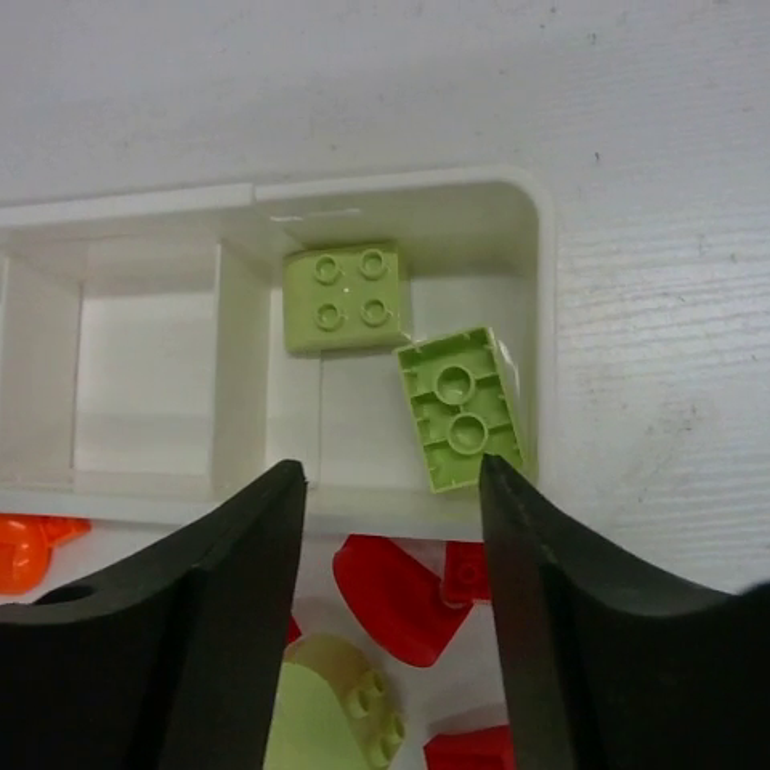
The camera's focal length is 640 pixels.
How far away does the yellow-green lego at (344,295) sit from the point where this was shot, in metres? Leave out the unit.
0.216
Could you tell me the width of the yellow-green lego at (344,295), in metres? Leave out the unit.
0.043
